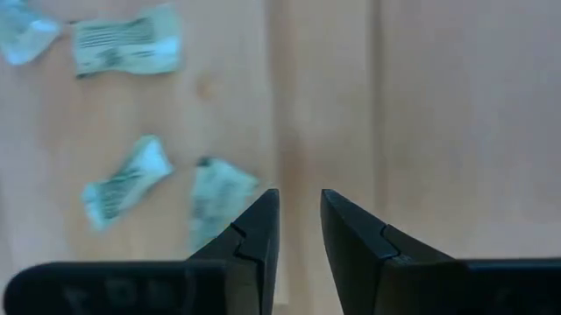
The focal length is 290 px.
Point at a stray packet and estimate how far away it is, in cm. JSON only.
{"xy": [110, 196], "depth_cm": 14.2}
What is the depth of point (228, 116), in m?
0.133
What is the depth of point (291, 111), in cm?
12.6
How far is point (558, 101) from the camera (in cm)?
10.3
